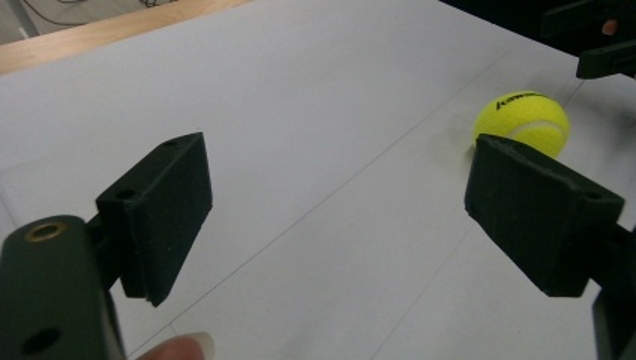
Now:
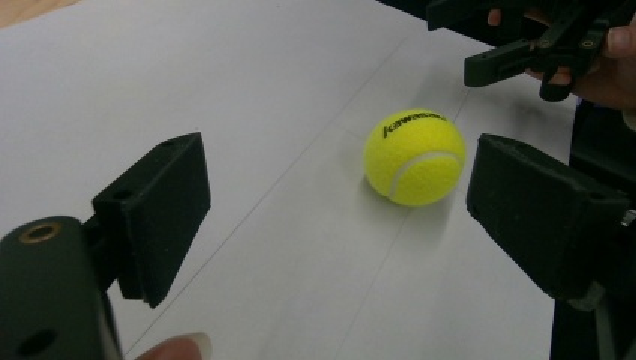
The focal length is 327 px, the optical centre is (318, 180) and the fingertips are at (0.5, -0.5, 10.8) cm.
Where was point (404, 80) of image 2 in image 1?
[507, 83]
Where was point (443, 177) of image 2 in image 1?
[547, 144]
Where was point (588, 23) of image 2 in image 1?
out of view
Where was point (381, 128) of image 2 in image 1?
[494, 103]
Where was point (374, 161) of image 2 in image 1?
[486, 127]
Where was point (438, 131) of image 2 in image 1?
[547, 106]
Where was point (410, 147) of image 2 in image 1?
[521, 116]
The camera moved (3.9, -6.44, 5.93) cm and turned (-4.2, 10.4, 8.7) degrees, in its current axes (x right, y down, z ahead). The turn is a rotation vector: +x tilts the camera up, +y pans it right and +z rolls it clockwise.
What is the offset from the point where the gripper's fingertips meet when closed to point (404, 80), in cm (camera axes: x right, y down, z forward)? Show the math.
Match in image 1: (507, 83)
Lens distortion: small
With the camera's turn undone = (507, 83) rotated by (4.2, -10.4, -8.7) degrees = (421, 43)
Disparity in y = 43 - 80 = -37 px
Pixels from centre = 43 - 180 = -137 px
Depth = (focal length * move down - pixels from centre * move ahead) / disparity = (327 * (-6.44) - (-137) * 5.93) / (-37) = (-2105.88 - (-812.41)) / (-37) = -1293.47 / (-37) = 35.0 cm
Right of the camera = (x - centre x) * depth / focal length = (404 - 318) * 35.0 / 327 = 9.2 cm
Down from the camera = (y - centre y) * depth / focal length = (80 - 180) * 35.0 / 327 = -10.7 cm
From the fingertips = (right, down, depth) - fingertips = (9.2, -10.7, 35.0) - (0.5, -0.5, 10.8) = (8.7, -10.2, 24.2) cm
Would the fingertips close on that exact spot? no
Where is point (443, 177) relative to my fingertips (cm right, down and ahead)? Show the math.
Match in image 1: (547, 144)
Lens distortion: small
With the camera's turn undone = (547, 144) rotated by (4.2, -10.4, -8.7) degrees = (461, 97)
Disparity in y = 97 - 177 = -80 px
Pixels from centre = 97 - 180 = -83 px
Depth = (focal length * move down - pixels from centre * move ahead) / disparity = (327 * (-6.44) - (-83) * 5.93) / (-80) = (-2105.88 - (-492.19)) / (-80) = -1613.69 / (-80) = 20.2 cm
Right of the camera = (x - centre x) * depth / focal length = (443 - 318) * 20.2 / 327 = 7.7 cm
Down from the camera = (y - centre y) * depth / focal length = (177 - 180) * 20.2 / 327 = -0.2 cm
From the fingertips = (right, down, depth) - fingertips = (7.7, -0.2, 20.2) - (0.5, -0.5, 10.8) = (7.2, 0.3, 9.4) cm
Would the fingertips close on that exact spot? no
